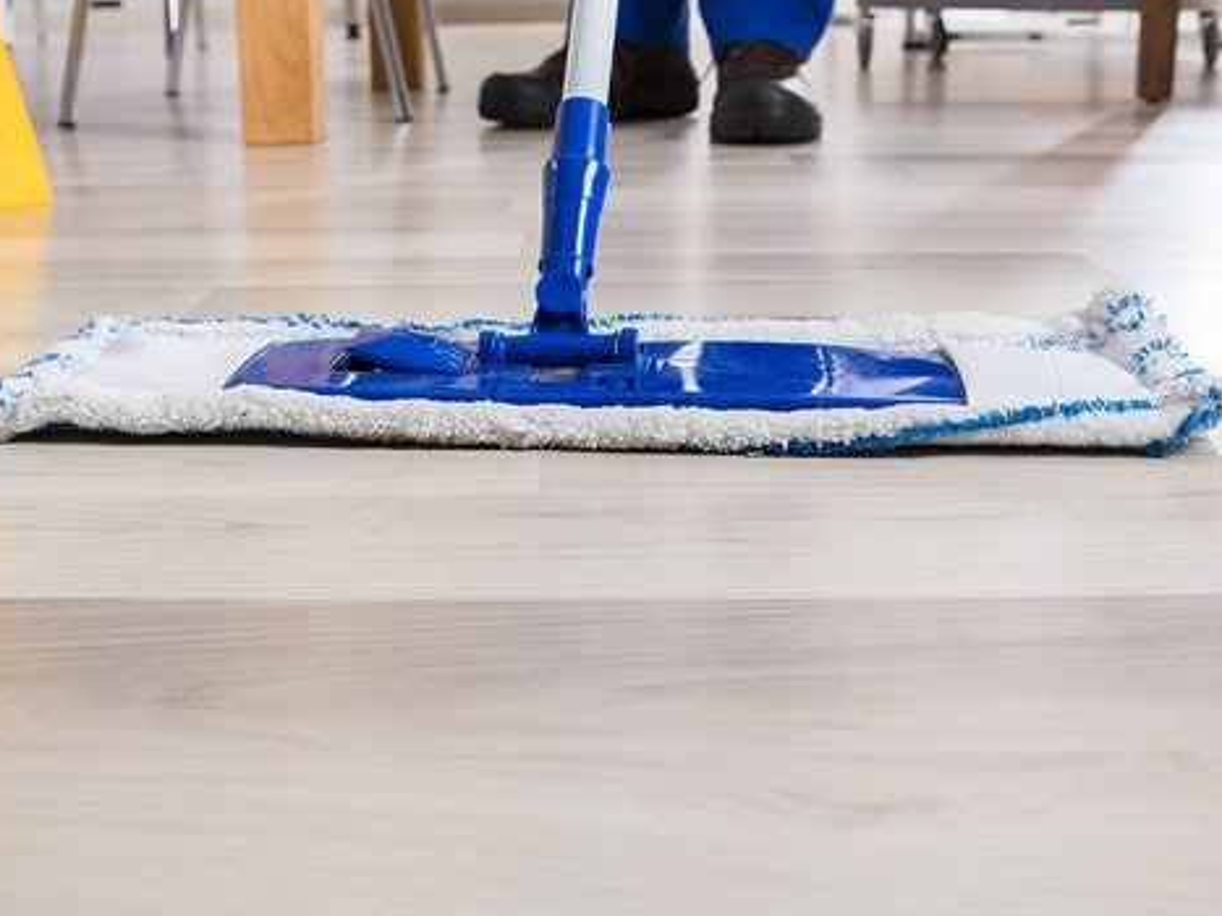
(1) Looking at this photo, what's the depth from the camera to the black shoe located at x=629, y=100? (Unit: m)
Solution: 2.80 m.
